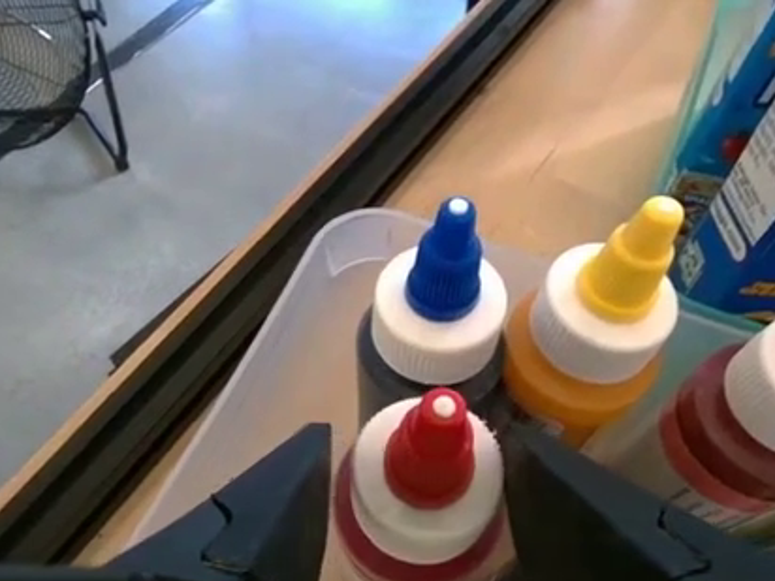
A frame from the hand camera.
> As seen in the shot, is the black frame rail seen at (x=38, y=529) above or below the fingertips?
below
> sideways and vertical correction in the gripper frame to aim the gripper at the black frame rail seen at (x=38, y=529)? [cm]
10.5 to the left / 5.7 down
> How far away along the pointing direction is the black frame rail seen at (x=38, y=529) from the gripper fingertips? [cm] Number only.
5.3
